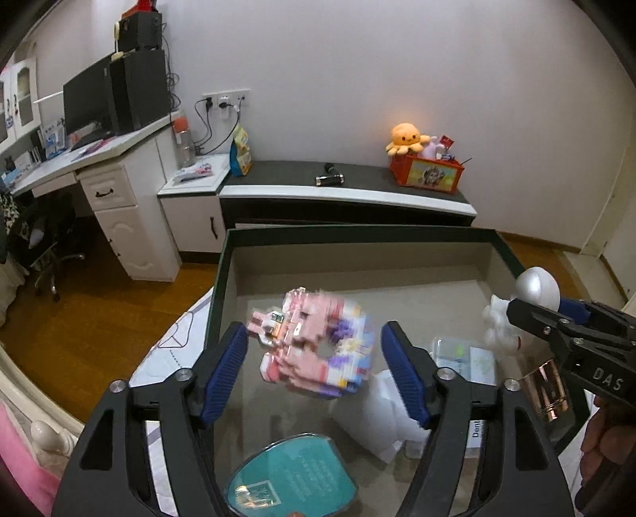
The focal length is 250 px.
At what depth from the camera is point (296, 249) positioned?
208mm

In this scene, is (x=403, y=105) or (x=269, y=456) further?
(x=403, y=105)

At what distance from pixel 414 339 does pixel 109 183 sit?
3.500ft

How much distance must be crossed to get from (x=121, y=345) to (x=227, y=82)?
4.359 feet

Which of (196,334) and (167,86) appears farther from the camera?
(167,86)

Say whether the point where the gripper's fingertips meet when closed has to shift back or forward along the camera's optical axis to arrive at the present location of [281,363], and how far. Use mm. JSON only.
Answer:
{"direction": "back", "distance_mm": 37}

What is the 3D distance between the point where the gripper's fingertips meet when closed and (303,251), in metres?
0.091

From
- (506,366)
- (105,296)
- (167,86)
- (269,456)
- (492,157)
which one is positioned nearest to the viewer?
(269,456)

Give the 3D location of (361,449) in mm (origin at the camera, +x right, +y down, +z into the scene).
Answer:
(32, 123, 125)

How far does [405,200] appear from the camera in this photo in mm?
968

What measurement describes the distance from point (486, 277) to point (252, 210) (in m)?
0.919

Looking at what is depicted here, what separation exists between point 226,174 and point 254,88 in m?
0.451

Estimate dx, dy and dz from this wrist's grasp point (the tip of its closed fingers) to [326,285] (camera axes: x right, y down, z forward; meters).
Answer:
(0.013, -0.014, 0.091)

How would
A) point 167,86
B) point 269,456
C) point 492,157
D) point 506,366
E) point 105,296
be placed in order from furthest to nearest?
point 492,157
point 105,296
point 167,86
point 506,366
point 269,456

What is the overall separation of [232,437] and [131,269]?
4.161 feet

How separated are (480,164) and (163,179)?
1.721 metres

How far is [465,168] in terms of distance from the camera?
1.168 meters

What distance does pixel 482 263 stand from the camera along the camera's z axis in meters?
0.234

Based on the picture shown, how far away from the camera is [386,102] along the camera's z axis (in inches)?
38.07

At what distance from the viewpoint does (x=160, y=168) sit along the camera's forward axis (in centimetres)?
89.9

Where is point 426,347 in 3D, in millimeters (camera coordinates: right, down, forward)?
(96, 72, 181)

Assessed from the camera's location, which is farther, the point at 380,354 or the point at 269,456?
the point at 380,354

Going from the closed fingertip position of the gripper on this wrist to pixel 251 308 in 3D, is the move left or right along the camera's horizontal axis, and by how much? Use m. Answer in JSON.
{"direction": "left", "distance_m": 0.051}

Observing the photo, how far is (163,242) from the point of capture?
1005 mm

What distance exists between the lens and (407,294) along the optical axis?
22.1cm

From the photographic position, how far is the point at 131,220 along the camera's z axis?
0.816 metres

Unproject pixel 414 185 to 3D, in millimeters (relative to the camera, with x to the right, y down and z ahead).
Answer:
(491, -367, 1060)
